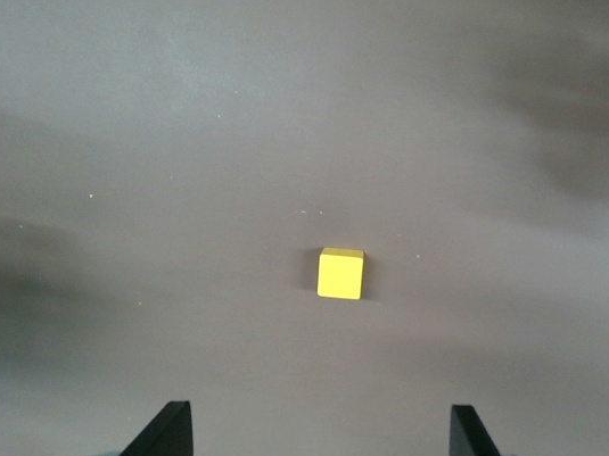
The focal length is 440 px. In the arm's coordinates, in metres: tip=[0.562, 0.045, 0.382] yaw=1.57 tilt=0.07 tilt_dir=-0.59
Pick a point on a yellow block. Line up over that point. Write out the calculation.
Yellow block: pixel (340, 265)
Spot straight below the gripper: (353, 254)
Offset right in the picture ≈ -0.014 m
Offset up in the picture ≈ -0.010 m
Picture right, in the arm's axes = (cos(yaw), sin(yaw)) = (cos(1.57), sin(1.57)) = (0.001, 1.000)
Picture up, in the arm's axes = (-sin(yaw), cos(yaw)) = (-1.000, 0.001)
Move = offset right × picture right + offset up × picture up = -0.014 × (0.001, 1.000) + (-0.010) × (-1.000, 0.001) = (0.010, -0.014) m
Target = tip + move = (0.562, 0.045) + (0.010, -0.014) = (0.572, 0.031) m
Length of the move = √(0.010² + (-0.014)²) = 0.017 m
Lined up to begin with (within 0.02 m)? 0.017 < 0.02, so yes
